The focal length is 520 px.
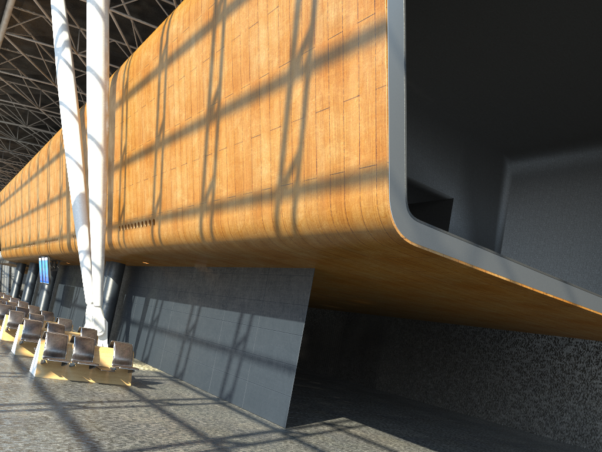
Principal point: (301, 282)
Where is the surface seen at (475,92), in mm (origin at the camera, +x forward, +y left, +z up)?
(13080, -4399, 4795)

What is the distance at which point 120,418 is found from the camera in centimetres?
793

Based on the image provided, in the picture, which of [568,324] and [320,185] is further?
[568,324]

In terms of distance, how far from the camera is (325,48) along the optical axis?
21.9ft

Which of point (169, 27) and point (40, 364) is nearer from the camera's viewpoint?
point (40, 364)

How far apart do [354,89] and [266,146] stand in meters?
2.06

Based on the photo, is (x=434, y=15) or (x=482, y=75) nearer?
(x=434, y=15)

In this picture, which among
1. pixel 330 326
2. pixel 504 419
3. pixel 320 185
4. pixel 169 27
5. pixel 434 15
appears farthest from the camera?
pixel 330 326

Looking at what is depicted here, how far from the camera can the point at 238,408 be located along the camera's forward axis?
10796 mm

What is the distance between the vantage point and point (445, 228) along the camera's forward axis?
15.7 meters

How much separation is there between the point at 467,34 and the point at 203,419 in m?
9.20

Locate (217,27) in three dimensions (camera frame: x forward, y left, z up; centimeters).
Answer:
(906, 145, 445)

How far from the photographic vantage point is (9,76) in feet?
131

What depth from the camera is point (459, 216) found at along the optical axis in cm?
1580

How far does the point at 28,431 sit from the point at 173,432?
201 centimetres

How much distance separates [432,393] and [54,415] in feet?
50.8

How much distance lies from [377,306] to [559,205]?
20.8 ft

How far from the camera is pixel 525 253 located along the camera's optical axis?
1641cm

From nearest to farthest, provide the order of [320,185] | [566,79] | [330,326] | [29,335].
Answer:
[320,185] < [566,79] < [29,335] < [330,326]

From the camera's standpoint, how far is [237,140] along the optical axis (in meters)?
8.67

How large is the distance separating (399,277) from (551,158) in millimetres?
10248

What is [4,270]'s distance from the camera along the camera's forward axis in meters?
52.0

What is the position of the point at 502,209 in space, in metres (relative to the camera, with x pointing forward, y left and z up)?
(17.07, -6.63, 2.39)
